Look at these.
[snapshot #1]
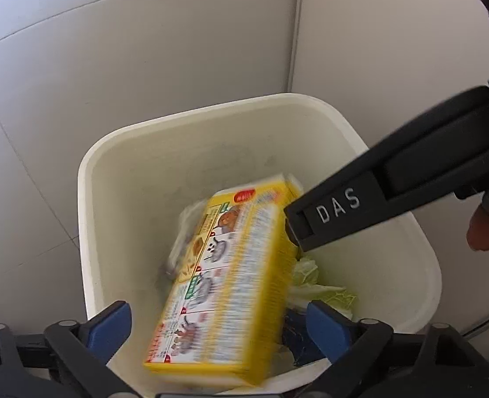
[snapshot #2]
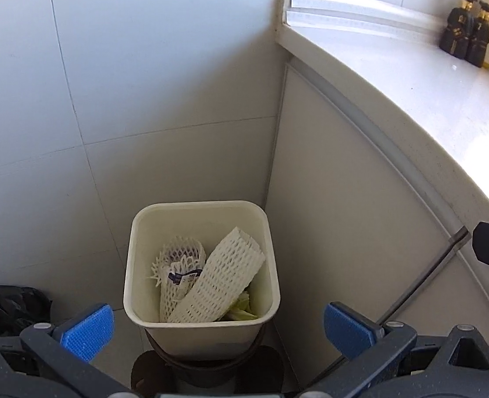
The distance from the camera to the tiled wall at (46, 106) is 38.6 centimeters.
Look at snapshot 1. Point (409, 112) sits 26.4 centimeters from the camera.
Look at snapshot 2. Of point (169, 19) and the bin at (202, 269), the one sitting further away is the bin at (202, 269).
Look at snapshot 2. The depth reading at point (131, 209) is 57.0 centimeters.
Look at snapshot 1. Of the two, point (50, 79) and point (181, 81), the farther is point (181, 81).
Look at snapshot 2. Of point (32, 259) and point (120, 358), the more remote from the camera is point (120, 358).
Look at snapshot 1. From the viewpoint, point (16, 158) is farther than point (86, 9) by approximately 5.1 centimeters.
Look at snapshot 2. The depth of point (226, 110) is 50.1 centimeters.
